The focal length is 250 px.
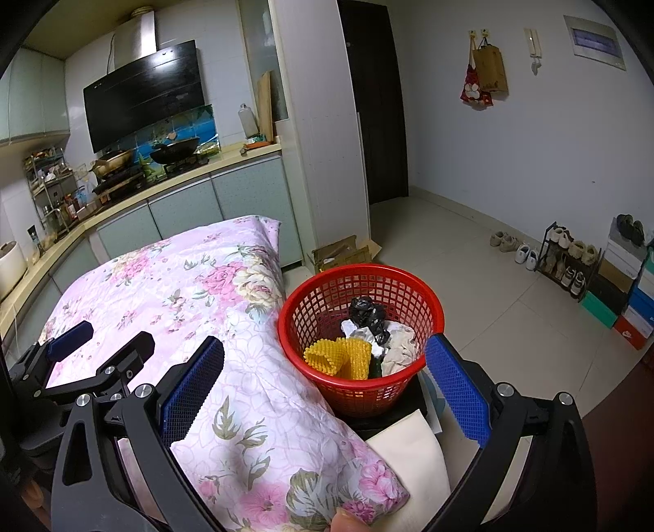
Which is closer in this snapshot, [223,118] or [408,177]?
[223,118]

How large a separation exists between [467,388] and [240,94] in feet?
6.280

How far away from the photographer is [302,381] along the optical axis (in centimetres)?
23.5

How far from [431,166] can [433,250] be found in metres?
0.987

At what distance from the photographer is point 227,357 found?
25.1cm

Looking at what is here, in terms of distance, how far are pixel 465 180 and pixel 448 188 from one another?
23.0cm

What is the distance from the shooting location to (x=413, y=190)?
236.5cm

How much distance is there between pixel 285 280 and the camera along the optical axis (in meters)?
1.498

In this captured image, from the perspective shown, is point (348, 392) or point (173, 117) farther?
point (173, 117)

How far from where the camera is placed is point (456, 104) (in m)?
1.447

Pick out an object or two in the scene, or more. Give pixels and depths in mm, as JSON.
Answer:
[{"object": "red basket", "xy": [362, 327], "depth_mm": 372}]

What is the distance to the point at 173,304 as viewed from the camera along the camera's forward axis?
1.143 feet

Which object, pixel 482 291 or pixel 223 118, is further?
pixel 223 118

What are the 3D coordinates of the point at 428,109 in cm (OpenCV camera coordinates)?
(89.4, -137.2, 172.6)

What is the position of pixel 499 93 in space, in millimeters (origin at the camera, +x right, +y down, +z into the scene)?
(1182, -1185, 1065)

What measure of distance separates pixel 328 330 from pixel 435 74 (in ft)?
7.081

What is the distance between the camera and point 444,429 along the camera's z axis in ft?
2.200

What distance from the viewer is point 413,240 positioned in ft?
5.540
